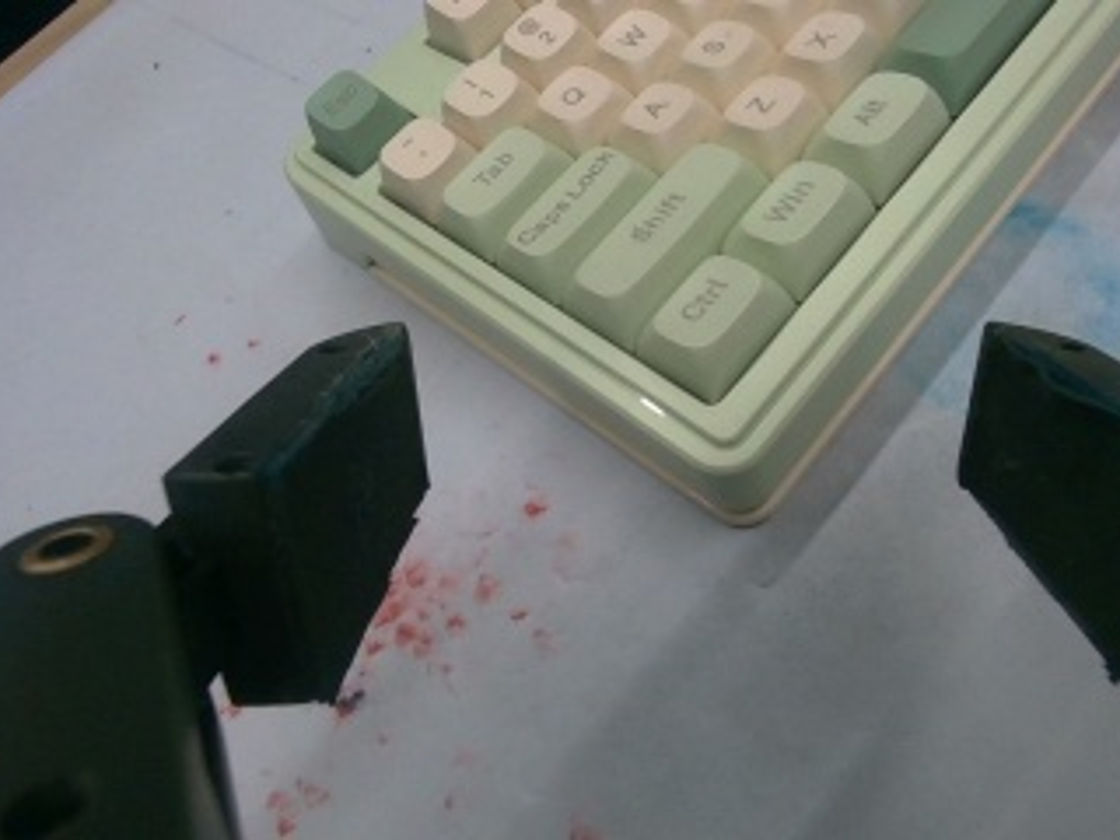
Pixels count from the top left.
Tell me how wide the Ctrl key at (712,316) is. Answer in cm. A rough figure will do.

Somewhere near 2 cm.

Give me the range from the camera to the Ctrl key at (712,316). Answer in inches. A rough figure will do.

5 in from the camera.

